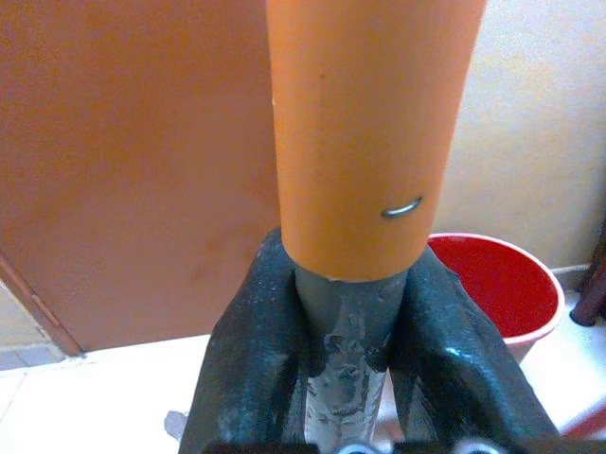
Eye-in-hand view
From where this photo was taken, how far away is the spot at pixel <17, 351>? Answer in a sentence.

Seen from the camera, the spot at pixel <17, 351> lies at a depth of 36.3 in.

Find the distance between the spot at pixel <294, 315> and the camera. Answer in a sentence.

The camera depth at the spot at pixel <294, 315> is 2.6 in.

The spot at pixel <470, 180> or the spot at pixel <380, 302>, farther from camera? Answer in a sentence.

Comparing the spot at pixel <470, 180> with the spot at pixel <380, 302>, the object at greater depth is the spot at pixel <470, 180>.

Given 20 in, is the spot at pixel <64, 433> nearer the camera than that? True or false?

false

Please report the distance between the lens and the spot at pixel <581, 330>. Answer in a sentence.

The z-distance from the camera to the spot at pixel <581, 330> is 35.4 in.

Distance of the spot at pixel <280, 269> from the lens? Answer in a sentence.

The distance from the camera to the spot at pixel <280, 269> is 2.7 in.

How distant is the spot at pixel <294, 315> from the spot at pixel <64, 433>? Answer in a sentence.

The vector from the spot at pixel <64, 433> to the spot at pixel <294, 315> has a length of 39.7 in.

